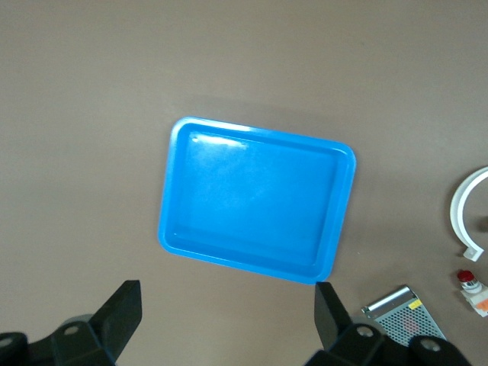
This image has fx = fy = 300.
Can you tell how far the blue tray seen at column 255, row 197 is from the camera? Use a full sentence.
In this image, the depth of the blue tray seen at column 255, row 197 is roughly 56.5 centimetres.

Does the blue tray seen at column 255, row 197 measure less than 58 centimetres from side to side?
Yes

